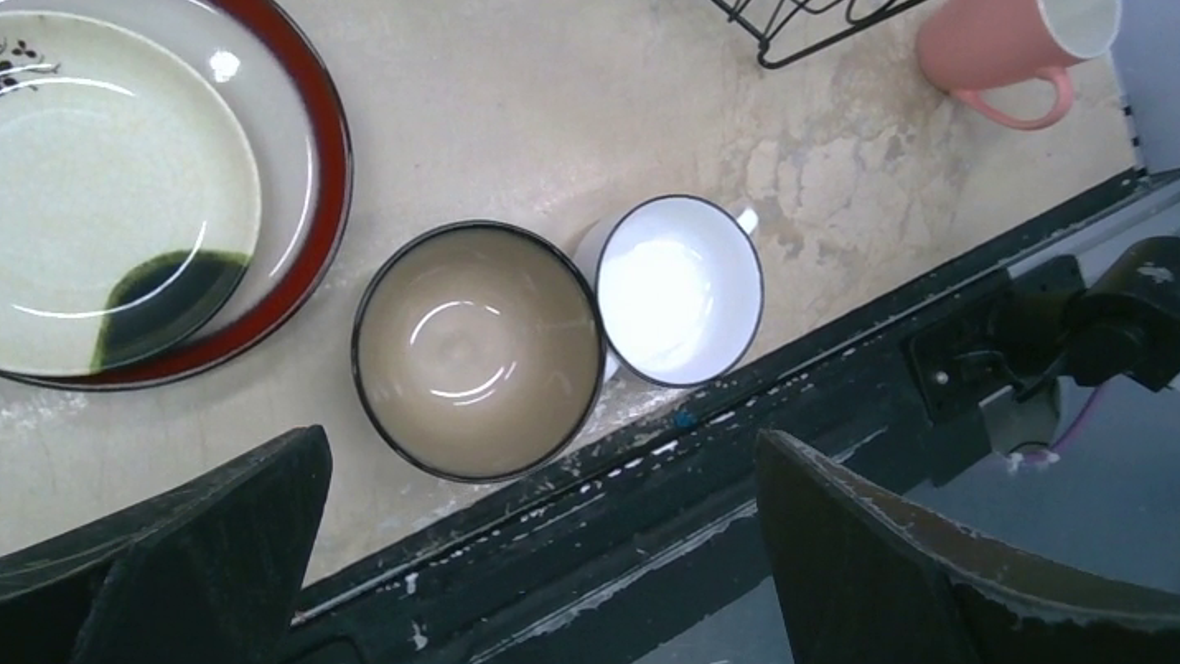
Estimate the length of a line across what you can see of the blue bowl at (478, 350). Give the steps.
True span ≈ 12.3 cm
Edge pixels: (421, 236), (535, 464)
Span in pixels = √((535 − 421)² + (464 − 236)²) = 255 px
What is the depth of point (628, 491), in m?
0.43
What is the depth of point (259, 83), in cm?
33.7
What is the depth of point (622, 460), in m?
0.43
